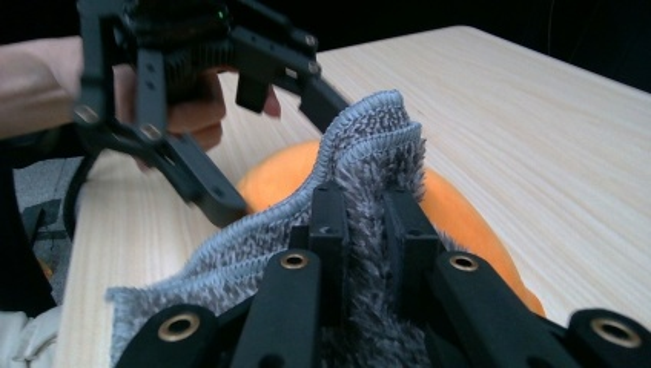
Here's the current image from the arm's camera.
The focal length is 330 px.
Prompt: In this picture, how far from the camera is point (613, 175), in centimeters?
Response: I'd estimate 28.3 cm.

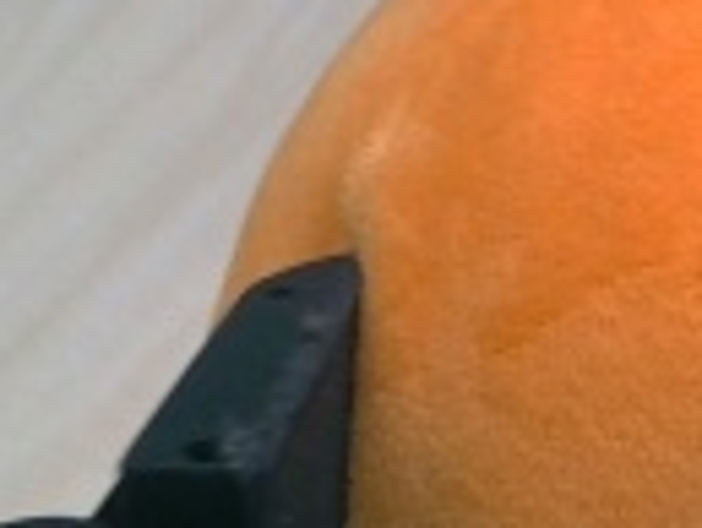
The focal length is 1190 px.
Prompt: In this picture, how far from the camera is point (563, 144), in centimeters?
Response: I'd estimate 8.6 cm.

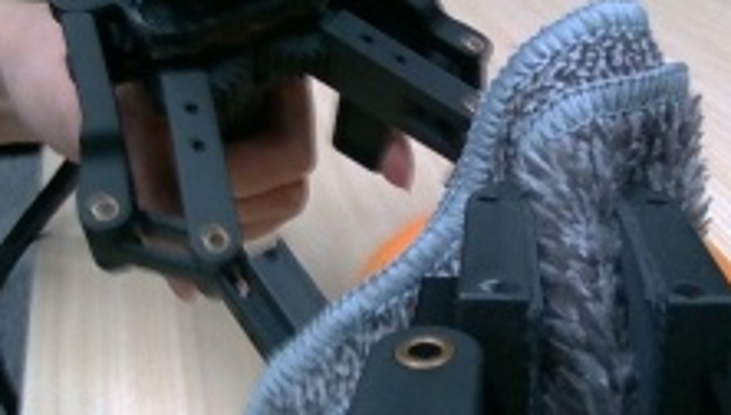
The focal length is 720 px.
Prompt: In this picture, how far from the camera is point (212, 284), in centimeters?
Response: I'd estimate 15.5 cm.

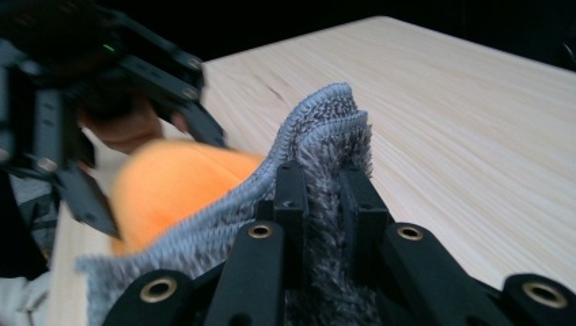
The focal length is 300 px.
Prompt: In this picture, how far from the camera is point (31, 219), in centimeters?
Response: I'd estimate 117.8 cm.

